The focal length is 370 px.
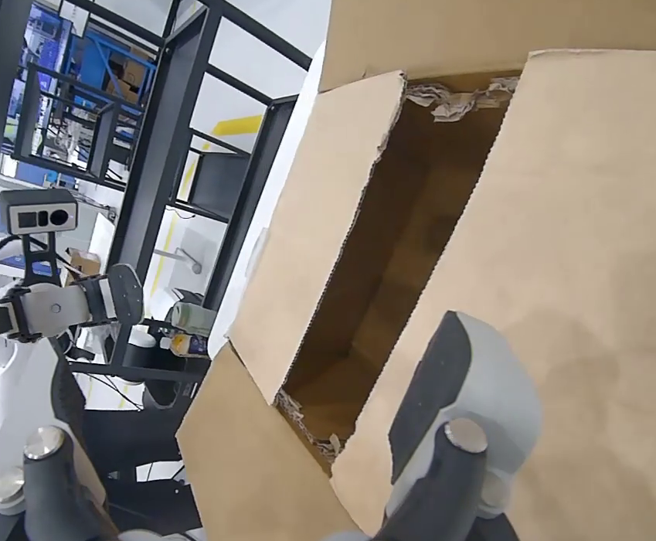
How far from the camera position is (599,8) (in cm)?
16.1

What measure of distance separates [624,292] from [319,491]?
0.18 meters

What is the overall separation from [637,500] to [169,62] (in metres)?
1.14

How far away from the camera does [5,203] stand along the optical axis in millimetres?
299

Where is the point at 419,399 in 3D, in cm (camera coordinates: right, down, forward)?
(2.1, 3.1, 9.0)

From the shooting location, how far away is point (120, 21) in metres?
0.83

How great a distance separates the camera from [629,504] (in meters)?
0.12

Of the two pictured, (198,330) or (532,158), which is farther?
(198,330)

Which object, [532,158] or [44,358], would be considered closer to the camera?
[44,358]

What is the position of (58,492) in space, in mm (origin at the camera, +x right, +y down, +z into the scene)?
(-48, 40, 56)

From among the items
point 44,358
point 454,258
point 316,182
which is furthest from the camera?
point 316,182

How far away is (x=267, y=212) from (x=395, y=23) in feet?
1.40

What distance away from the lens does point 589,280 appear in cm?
14.8

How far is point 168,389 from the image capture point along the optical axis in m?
1.23

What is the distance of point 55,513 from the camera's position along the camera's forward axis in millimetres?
54

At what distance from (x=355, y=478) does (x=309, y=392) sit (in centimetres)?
11.5

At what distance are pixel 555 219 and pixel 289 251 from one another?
0.600ft

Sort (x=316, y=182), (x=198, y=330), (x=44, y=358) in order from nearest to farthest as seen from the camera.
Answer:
(x=44, y=358)
(x=316, y=182)
(x=198, y=330)

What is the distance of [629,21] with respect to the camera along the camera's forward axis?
0.15m

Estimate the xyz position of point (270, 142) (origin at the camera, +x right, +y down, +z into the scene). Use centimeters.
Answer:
(-17.4, -37.4, 112.3)

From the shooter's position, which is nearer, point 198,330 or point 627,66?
point 627,66

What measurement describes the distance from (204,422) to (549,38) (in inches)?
13.91

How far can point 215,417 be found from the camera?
1.041 ft
